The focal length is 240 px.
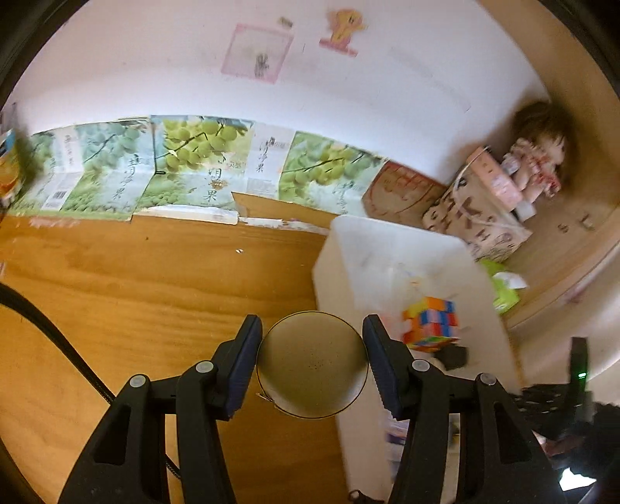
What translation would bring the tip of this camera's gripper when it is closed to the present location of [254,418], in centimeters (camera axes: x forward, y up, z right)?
(5.3, -11.5, -5.2)

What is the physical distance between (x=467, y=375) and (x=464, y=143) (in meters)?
0.400

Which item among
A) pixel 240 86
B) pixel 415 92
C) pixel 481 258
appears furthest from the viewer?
pixel 481 258

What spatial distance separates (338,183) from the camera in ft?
1.305

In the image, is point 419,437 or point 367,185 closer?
point 419,437

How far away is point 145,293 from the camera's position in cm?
21.2

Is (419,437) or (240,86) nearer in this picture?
(419,437)

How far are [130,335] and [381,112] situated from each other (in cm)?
42.4

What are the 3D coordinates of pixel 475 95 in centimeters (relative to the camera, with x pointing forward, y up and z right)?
(25.1, 27.1, 27.3)

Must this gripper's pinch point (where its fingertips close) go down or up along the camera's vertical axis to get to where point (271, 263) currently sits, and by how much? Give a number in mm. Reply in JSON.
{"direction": "up", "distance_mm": 30}

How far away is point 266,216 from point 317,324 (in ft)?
0.823

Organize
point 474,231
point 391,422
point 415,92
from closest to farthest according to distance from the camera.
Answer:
point 391,422
point 415,92
point 474,231

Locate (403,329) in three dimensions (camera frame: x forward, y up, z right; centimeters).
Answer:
(29.5, -9.5, 12.6)

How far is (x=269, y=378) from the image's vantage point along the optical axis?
9.7 centimetres

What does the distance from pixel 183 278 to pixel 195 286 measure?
0.68 inches

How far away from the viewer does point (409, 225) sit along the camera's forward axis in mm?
453

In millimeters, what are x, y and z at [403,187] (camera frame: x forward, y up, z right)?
(421, 139, 180)

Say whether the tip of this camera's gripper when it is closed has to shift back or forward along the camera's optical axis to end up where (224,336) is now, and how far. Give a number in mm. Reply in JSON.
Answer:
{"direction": "forward", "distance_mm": 91}

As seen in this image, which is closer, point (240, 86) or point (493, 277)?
point (240, 86)

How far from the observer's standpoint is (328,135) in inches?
12.49

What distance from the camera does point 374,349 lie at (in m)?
0.096

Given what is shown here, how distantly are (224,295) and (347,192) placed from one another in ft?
0.930

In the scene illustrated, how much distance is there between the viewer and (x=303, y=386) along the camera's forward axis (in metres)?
0.094

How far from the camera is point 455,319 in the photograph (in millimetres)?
264

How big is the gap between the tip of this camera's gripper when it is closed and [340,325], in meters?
0.025

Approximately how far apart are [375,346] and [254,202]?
0.977ft

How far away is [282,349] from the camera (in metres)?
0.103
